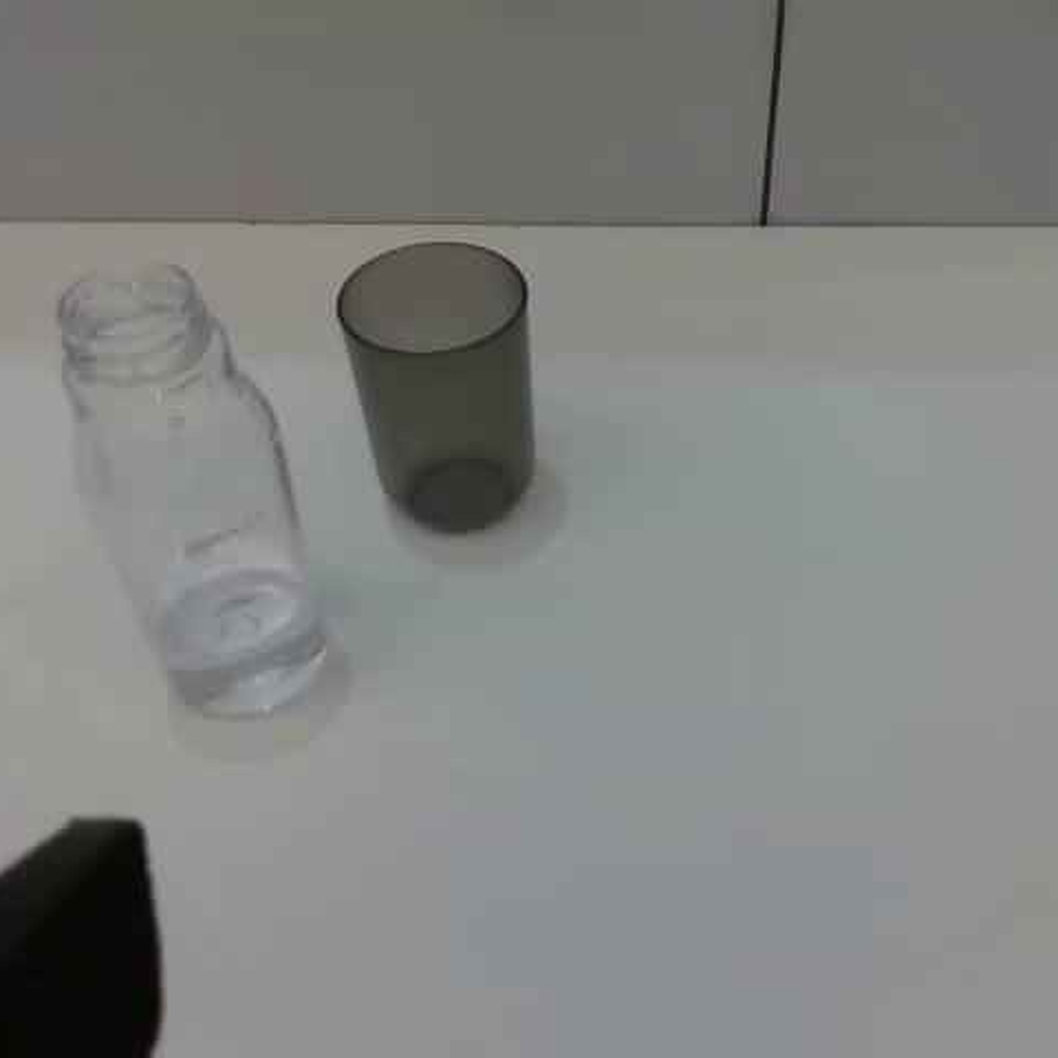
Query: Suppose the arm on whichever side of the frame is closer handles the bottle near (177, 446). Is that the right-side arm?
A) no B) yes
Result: A
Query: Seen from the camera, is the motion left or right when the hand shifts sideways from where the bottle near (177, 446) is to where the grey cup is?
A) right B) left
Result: A
